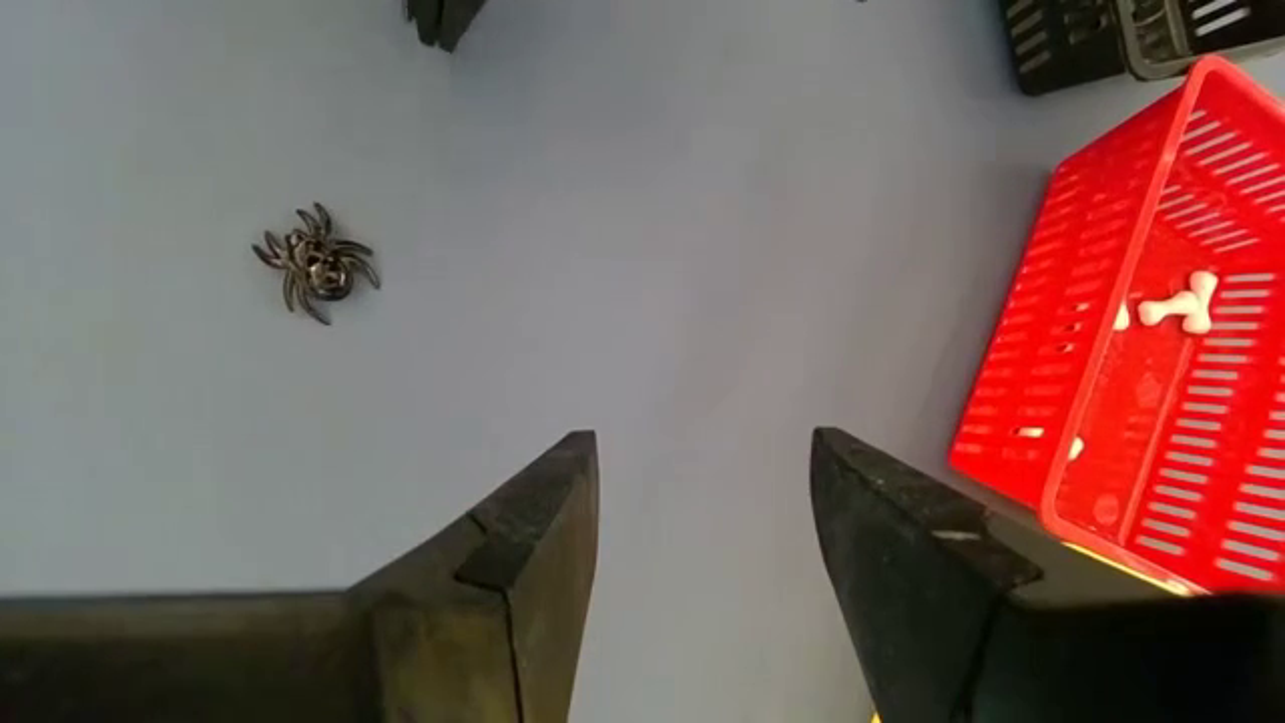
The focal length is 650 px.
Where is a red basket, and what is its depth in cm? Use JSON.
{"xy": [1211, 213], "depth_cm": 24.3}
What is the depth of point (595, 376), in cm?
20.6
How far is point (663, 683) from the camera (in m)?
0.208
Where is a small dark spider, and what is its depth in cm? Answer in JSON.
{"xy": [318, 260], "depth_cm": 18.5}
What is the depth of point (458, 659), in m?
0.046
